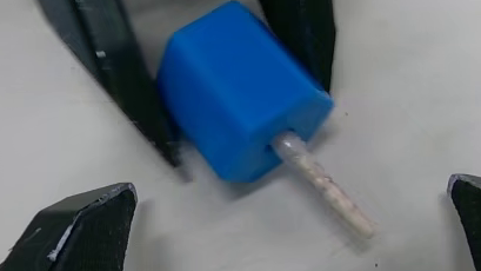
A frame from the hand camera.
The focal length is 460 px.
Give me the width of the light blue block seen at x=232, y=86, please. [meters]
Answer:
0.030
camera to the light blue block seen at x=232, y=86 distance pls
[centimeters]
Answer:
9.8
